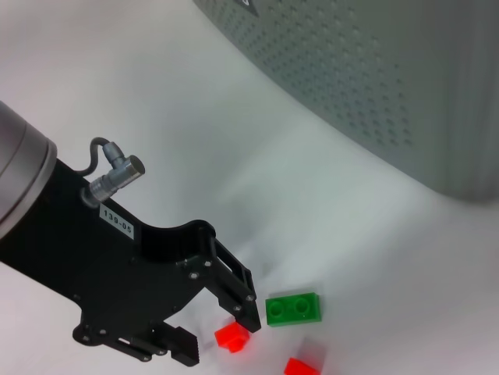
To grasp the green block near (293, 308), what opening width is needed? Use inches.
about 0.6in
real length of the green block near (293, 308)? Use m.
about 0.032m
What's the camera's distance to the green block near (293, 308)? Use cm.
about 28.0cm
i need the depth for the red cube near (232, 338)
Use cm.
about 28.2cm
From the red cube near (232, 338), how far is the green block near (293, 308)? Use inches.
about 1.6in
